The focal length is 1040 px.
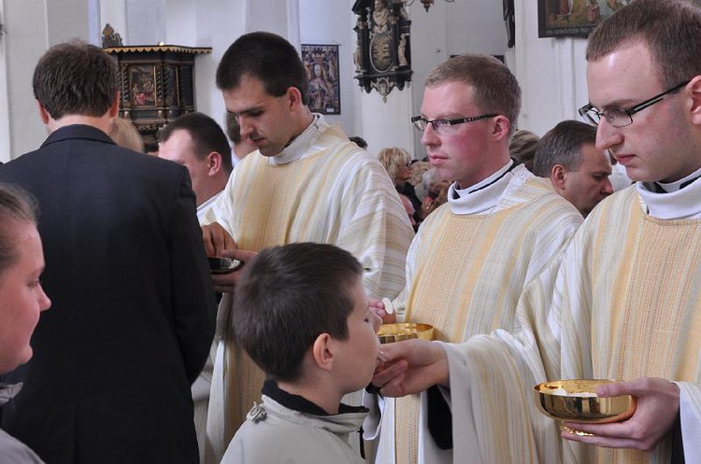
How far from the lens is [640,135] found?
2385mm

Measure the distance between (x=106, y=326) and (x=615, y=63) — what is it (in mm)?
1733

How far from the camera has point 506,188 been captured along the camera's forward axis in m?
3.44

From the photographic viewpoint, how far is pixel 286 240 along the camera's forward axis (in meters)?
4.20

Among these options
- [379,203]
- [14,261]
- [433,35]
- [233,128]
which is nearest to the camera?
[14,261]

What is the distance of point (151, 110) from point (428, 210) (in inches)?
290

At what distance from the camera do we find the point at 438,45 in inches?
846

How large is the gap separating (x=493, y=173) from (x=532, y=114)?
31.6 feet

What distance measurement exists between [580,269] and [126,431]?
1.51 meters

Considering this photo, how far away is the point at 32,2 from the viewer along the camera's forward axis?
704 cm

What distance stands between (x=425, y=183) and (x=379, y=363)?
25.3 ft

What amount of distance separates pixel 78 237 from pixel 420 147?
1741 cm

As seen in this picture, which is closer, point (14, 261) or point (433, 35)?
point (14, 261)

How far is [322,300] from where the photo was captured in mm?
2406

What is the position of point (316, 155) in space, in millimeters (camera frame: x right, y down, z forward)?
(-139, -312, 4223)

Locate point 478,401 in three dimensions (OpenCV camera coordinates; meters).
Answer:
(0.35, 0.47, 2.87)

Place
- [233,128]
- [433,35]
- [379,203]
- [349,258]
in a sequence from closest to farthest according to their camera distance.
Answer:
1. [349,258]
2. [379,203]
3. [233,128]
4. [433,35]

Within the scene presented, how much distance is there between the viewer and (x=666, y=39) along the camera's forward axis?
2.43 m

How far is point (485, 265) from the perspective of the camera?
131 inches

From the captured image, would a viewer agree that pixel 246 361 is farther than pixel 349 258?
Yes

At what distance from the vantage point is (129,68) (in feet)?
51.0

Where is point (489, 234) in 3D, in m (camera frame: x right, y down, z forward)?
(0.45, 0.01, 3.37)
